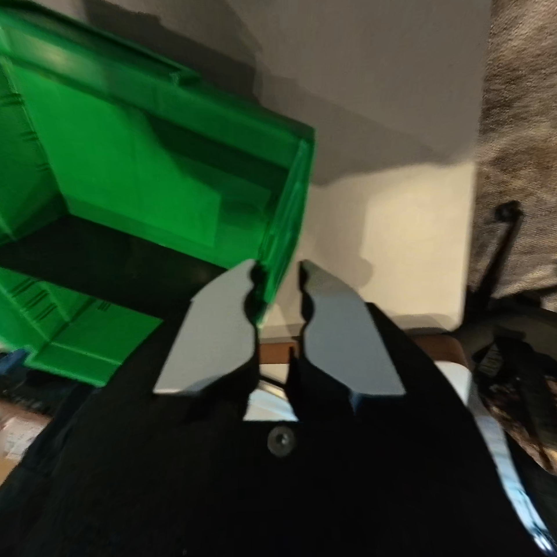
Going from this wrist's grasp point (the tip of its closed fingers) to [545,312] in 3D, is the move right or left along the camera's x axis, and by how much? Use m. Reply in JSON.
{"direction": "right", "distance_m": 0.577}

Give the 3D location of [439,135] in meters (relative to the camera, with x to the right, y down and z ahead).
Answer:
(0.092, -0.082, 0.134)

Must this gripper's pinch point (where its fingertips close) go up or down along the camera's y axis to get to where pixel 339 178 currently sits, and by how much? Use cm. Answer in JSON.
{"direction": "up", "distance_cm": 6.0}

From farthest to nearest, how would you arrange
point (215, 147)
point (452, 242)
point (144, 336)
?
point (144, 336) > point (452, 242) > point (215, 147)

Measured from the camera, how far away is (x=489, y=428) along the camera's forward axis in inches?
58.21

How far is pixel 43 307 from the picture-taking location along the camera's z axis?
0.791 ft

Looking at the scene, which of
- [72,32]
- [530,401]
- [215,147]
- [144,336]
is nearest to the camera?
[72,32]

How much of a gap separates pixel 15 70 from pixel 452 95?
0.833ft

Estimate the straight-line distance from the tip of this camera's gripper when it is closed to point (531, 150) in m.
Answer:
0.958

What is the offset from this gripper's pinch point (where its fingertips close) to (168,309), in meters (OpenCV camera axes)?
(-0.091, 0.034, 0.048)

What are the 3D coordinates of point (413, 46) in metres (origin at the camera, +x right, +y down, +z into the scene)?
(0.065, -0.111, 0.112)

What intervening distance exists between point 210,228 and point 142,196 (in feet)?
0.196

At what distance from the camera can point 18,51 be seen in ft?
0.322

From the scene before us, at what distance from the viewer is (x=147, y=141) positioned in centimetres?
16.2

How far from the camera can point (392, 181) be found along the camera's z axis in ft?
0.511

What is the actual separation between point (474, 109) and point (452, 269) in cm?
11.5

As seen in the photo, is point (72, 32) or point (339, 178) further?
point (339, 178)

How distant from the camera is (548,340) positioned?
1.669 feet

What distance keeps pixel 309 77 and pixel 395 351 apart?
0.144m

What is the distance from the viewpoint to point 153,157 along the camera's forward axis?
169 mm

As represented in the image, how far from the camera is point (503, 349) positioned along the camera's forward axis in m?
0.538

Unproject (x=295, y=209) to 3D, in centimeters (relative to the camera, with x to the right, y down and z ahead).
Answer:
(0.7, -2.9, 9.7)

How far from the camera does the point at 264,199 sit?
0.582 feet

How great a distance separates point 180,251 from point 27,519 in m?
0.693

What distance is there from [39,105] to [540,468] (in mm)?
1159

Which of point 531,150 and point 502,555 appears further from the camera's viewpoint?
point 531,150

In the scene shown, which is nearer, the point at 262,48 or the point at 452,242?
the point at 262,48
